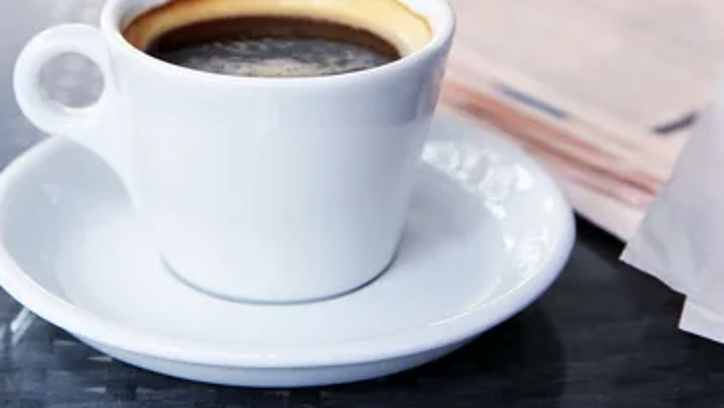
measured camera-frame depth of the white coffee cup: 531 mm
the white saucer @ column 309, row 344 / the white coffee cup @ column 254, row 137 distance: 50 mm
